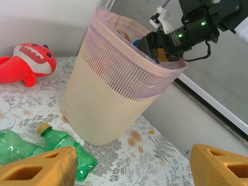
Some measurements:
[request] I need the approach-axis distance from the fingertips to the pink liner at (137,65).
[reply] 26.7 cm
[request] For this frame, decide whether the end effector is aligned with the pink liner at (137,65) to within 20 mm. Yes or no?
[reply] no
